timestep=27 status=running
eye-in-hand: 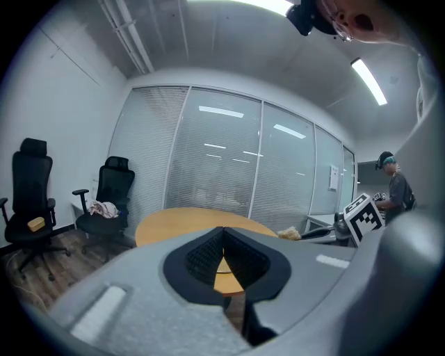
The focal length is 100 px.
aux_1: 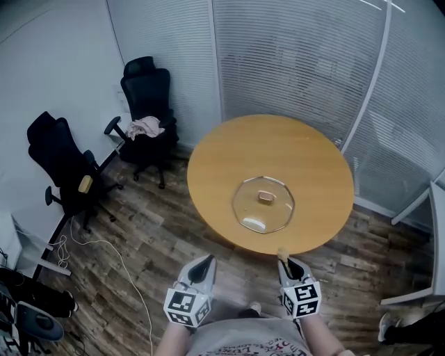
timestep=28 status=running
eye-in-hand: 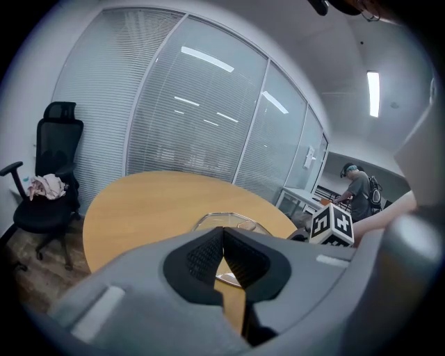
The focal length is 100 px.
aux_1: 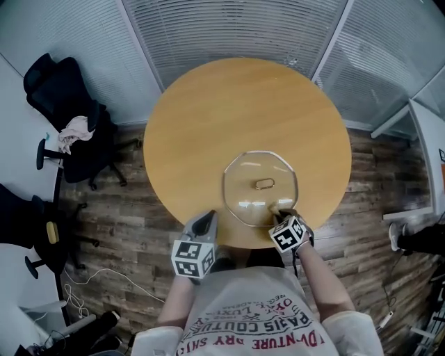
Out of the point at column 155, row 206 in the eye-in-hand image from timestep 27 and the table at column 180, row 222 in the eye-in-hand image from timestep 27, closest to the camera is the table at column 180, row 222 in the eye-in-hand image from timestep 27.
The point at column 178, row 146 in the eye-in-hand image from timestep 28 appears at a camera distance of 0.88m.
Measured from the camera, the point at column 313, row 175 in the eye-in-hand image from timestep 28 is 2.45m away.
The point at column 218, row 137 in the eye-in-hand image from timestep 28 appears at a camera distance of 1.00m.
